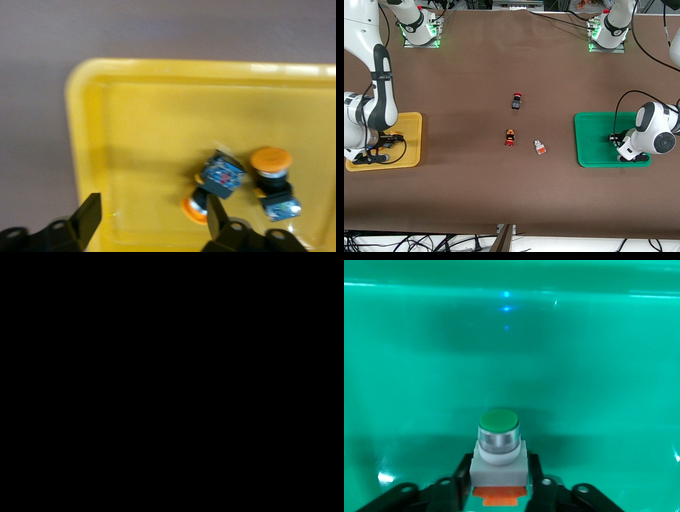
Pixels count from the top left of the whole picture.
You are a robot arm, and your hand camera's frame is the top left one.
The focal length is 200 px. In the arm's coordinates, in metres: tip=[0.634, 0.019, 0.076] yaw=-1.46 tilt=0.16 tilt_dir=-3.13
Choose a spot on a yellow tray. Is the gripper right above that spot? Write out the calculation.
Yellow tray: pixel (136, 131)
Going straight down, the gripper lands at: (160, 159)
Gap right in the image ≈ -0.026 m
Gap up in the image ≈ 0.034 m
Image right, in the arm's axes = (cos(yaw), sin(yaw)) = (cos(-1.46), sin(-1.46)) = (0.111, -0.994)
Image up, in the arm's axes = (-sin(yaw), cos(yaw)) = (0.994, 0.111)
Move = gap right · image right + gap up · image up = -0.026 · (0.111, -0.994) + 0.034 · (0.994, 0.111) = (0.031, 0.030) m
New position = tip + move = (0.634, 0.019) + (0.031, 0.030) = (0.665, 0.049) m
Length of the move = √(0.031² + 0.030²) = 0.043 m
Lined up (within 0.02 m)? 0.043 ≥ 0.02, so no
